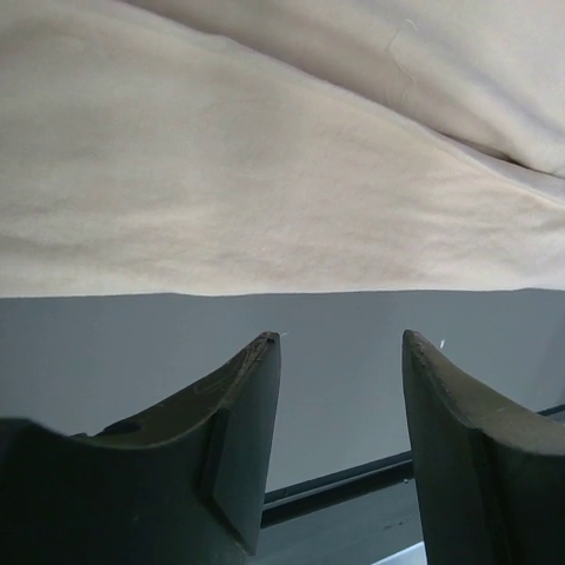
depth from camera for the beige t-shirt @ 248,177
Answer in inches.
I'd say 8.2in.
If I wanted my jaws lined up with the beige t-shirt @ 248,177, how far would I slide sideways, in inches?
Best guess: 1.6in to the left.
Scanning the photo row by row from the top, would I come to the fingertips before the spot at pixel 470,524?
Yes.
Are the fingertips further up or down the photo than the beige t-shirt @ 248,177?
The fingertips are further down in the photo.
